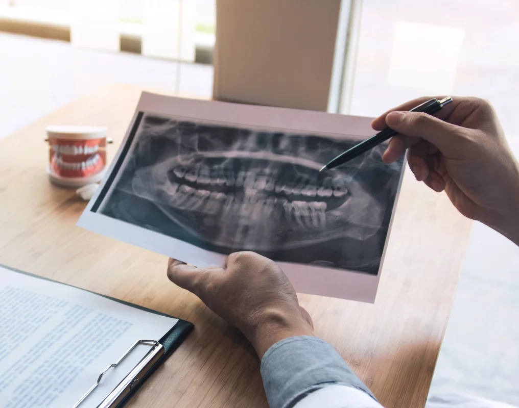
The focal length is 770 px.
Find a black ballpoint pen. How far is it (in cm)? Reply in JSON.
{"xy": [384, 133], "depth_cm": 73.8}
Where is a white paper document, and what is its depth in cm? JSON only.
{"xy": [252, 191], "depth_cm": 75.9}
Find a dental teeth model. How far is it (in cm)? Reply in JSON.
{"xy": [76, 154], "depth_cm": 85.1}
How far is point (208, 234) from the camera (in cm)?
73.8
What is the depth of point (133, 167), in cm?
78.7
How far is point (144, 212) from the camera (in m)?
0.756
